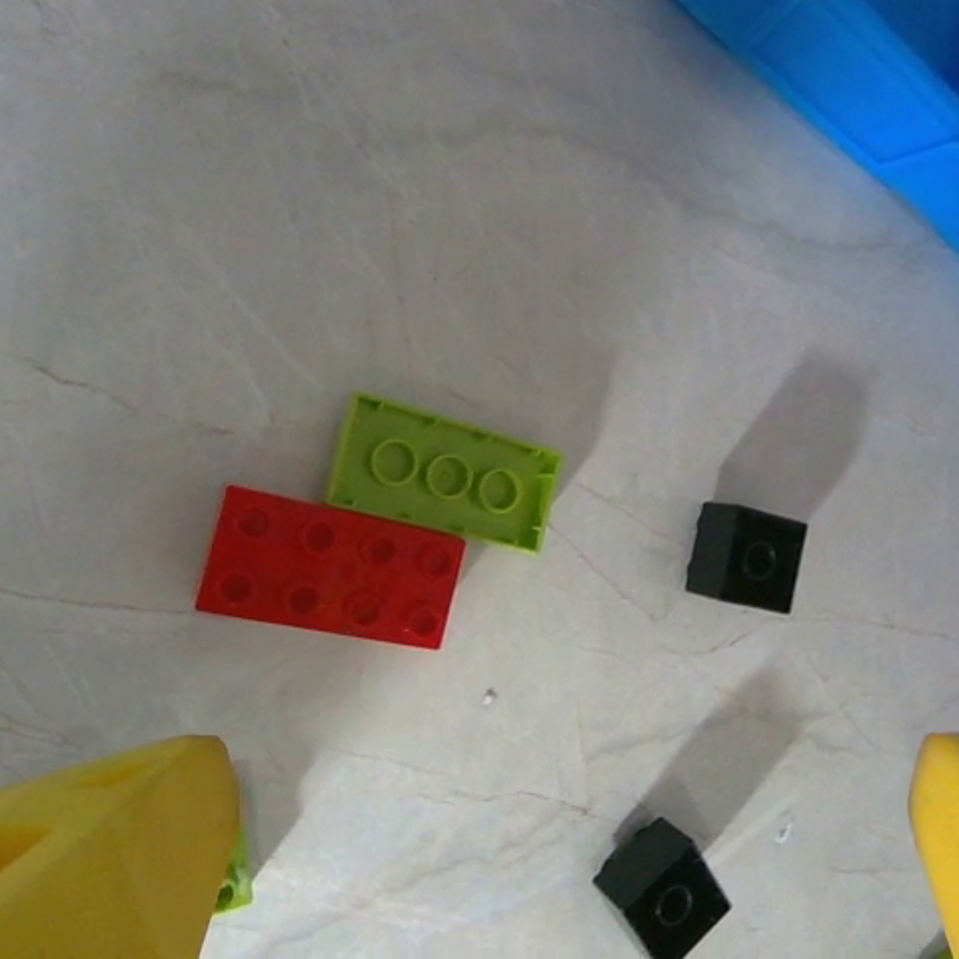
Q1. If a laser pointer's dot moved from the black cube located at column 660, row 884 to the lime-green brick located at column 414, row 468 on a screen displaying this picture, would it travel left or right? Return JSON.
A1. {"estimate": "left"}

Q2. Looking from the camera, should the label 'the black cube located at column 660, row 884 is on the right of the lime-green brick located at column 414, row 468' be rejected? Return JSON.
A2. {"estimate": "no"}

